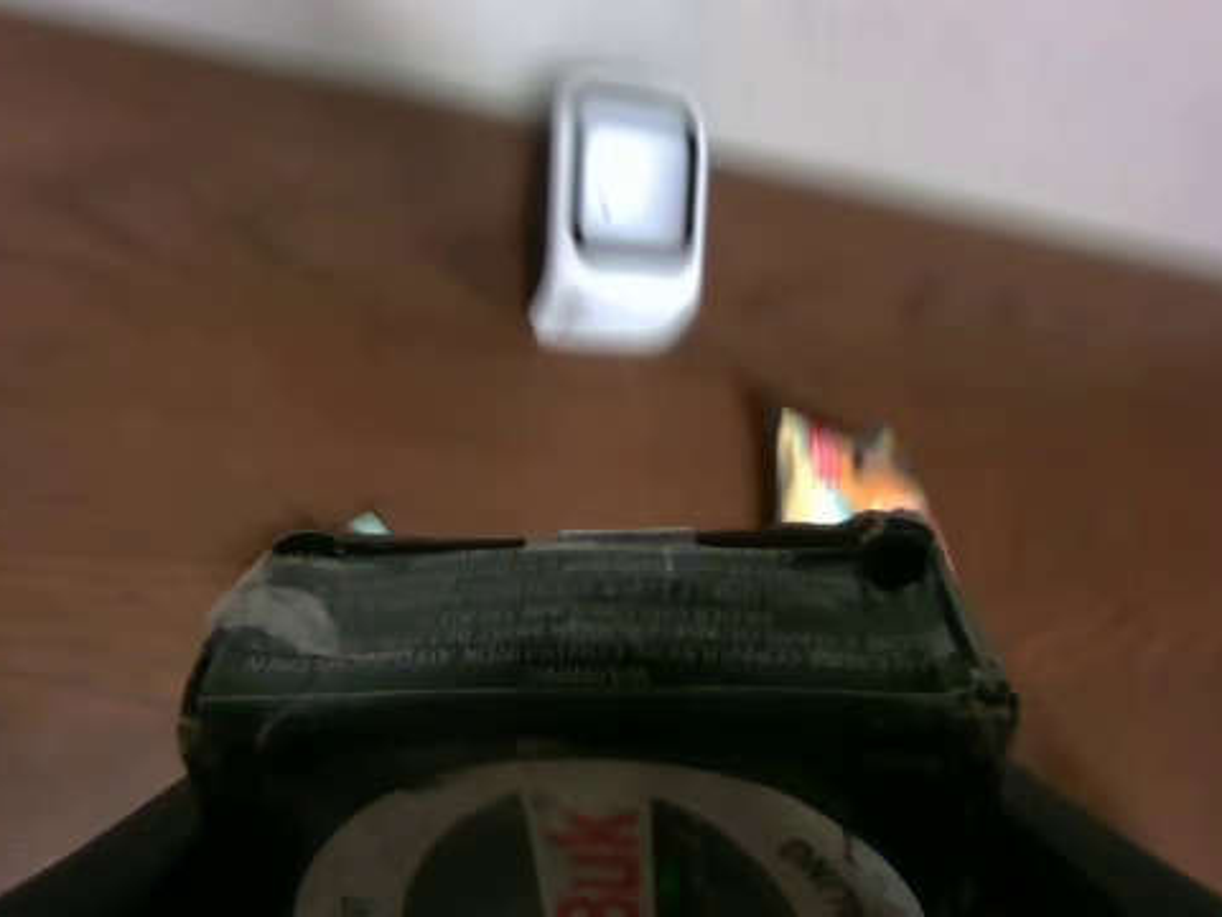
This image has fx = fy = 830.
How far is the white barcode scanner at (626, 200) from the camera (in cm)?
45.2
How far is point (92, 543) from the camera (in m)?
0.377
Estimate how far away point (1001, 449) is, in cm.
60.5
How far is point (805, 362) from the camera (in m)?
0.553
